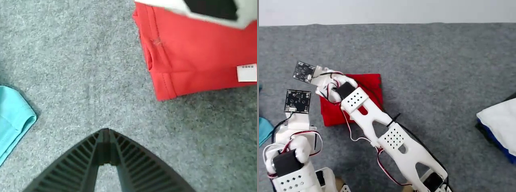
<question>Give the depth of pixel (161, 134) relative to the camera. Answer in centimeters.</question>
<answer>approximately 22.6 cm</answer>
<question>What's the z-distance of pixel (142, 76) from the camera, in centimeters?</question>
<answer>approximately 24.0 cm</answer>
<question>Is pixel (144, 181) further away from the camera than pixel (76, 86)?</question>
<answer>nope</answer>
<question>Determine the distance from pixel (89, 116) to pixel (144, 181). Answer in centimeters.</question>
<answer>approximately 16.3 cm</answer>
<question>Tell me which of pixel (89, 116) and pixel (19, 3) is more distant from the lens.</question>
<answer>pixel (19, 3)</answer>
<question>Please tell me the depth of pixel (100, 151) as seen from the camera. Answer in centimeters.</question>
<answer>approximately 11.7 cm</answer>
